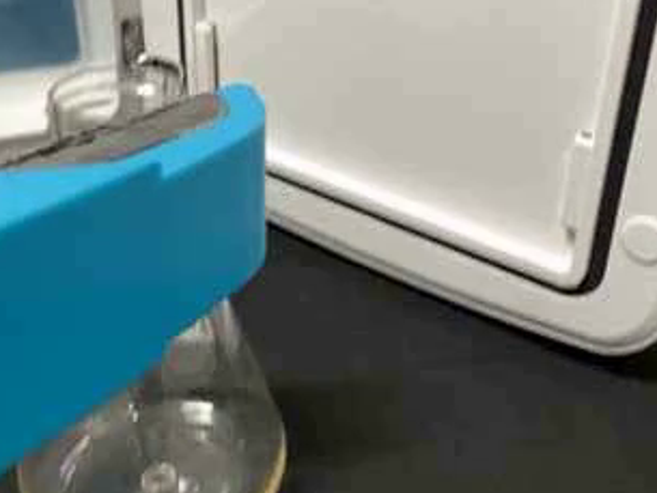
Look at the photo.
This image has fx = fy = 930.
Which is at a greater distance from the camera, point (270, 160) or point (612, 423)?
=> Point (270, 160)
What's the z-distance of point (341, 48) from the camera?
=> 368 mm
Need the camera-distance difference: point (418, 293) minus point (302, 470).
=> 82 mm
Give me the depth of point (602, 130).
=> 307 mm
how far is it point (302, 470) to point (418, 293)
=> 107 mm
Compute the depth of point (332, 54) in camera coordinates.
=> 371 mm
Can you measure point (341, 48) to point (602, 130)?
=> 111 mm
